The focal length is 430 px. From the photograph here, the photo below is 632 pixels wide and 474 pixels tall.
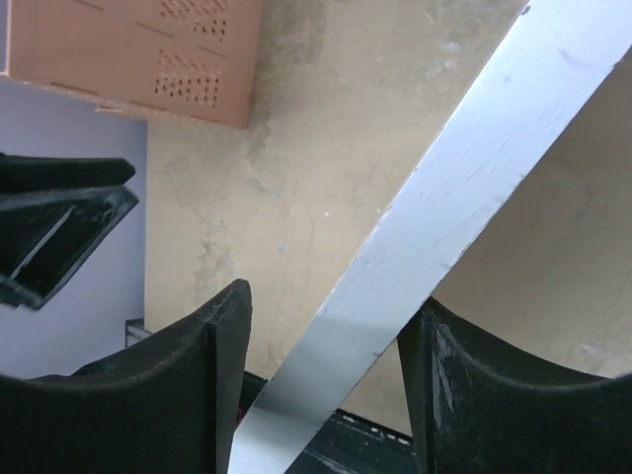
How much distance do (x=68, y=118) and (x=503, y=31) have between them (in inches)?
25.50

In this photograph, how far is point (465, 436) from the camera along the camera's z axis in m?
0.073

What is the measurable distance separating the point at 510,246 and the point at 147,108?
0.404 meters

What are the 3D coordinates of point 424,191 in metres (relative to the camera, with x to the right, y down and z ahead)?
(0.026, -0.011, 0.103)

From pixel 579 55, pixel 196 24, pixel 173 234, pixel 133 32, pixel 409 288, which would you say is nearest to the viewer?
pixel 579 55

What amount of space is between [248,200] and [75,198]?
34.9 cm

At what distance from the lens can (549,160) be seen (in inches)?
13.80

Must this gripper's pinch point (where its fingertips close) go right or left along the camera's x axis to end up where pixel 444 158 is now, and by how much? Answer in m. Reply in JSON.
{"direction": "right", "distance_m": 0.028}

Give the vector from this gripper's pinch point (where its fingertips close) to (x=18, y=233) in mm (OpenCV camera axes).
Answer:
(-167, -20, 91)

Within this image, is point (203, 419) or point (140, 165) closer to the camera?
point (203, 419)

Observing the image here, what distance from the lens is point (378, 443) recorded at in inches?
18.04

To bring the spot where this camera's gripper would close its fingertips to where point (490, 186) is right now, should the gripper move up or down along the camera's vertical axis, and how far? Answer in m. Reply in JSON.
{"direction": "up", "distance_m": 0.030}

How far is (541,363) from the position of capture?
0.077 m

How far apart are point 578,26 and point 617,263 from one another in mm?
302

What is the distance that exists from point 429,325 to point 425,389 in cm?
1.6

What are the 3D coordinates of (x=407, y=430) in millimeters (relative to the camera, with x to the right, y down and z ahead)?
(95, 201, 440)

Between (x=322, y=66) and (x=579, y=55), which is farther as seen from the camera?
(x=322, y=66)

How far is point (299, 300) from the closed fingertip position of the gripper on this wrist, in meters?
0.389

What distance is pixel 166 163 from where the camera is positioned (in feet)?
2.367

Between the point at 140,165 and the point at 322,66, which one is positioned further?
the point at 140,165

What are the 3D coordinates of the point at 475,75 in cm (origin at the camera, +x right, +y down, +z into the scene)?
(14.6, -14.7, 38.9)

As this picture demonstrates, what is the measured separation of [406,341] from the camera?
12.4cm

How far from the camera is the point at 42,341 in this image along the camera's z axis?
700mm

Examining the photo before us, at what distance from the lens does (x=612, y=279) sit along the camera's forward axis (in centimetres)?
32.3

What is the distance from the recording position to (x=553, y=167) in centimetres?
34.9

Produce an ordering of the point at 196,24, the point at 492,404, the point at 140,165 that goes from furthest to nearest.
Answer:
the point at 140,165 → the point at 196,24 → the point at 492,404

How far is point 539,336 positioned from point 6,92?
75.7 centimetres
